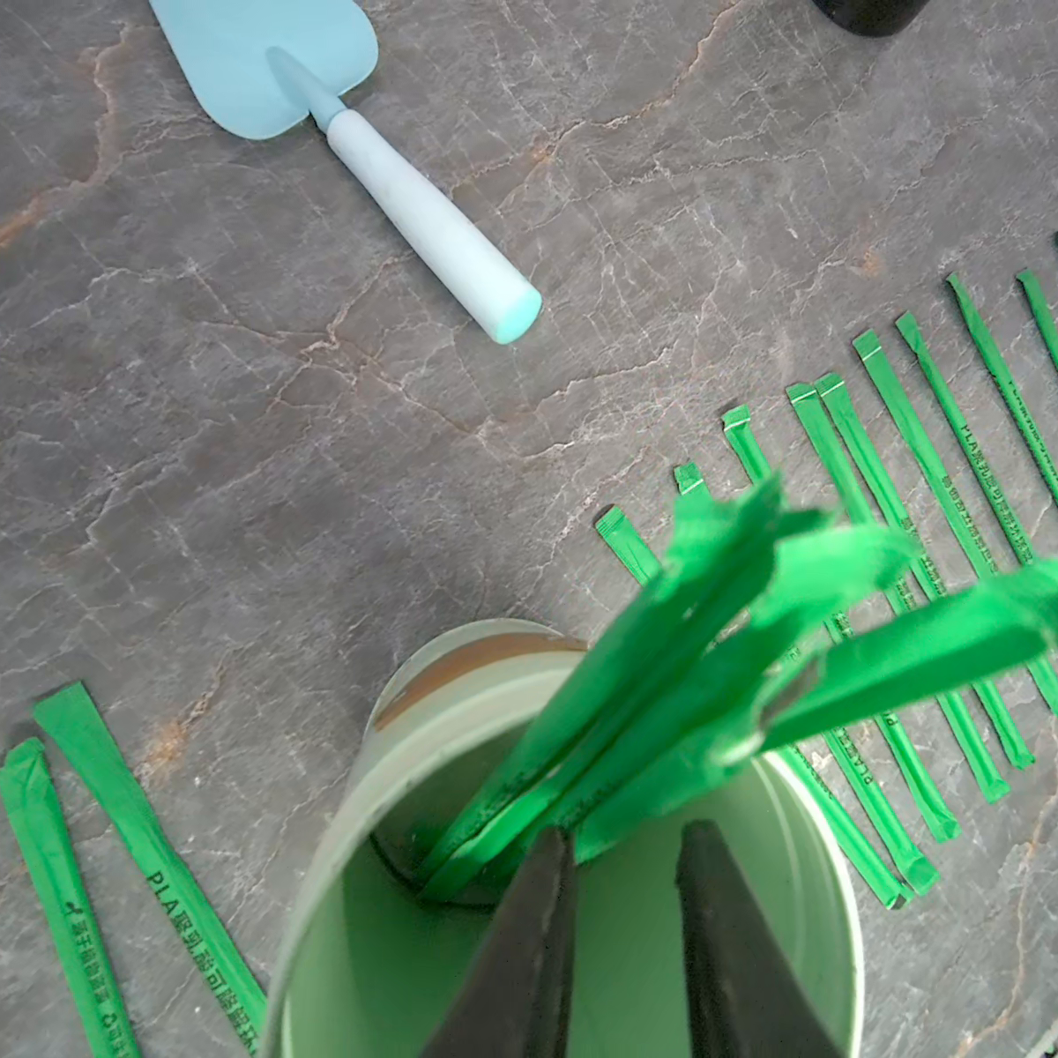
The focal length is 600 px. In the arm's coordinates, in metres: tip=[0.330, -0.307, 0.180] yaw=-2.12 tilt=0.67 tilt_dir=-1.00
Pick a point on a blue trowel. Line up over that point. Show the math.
Blue trowel: at (405, 202)
Spot straight below the gripper: (491, 700)
Offset right in the image ≈ -0.040 m
Offset up in the image ≈ 0.182 m
Image right, in the arm's axes = (cos(yaw), sin(yaw)) = (cos(-2.12), sin(-2.12)) = (-0.522, -0.853)
Image up, in the arm's axes = (-sin(yaw), cos(yaw)) = (0.853, -0.522)
Move = offset right × image right + offset up × image up = -0.040 × (-0.522, -0.853) + 0.182 × (0.853, -0.522) = (0.176, -0.061) m
Goal = tip + move = (0.330, -0.307) + (0.176, -0.061) = (0.506, -0.368) m
Distance to move = √(0.176² + (-0.061)²) = 0.186 m
Already lined up (within 0.02 m)? 0.186 ≥ 0.02, so no
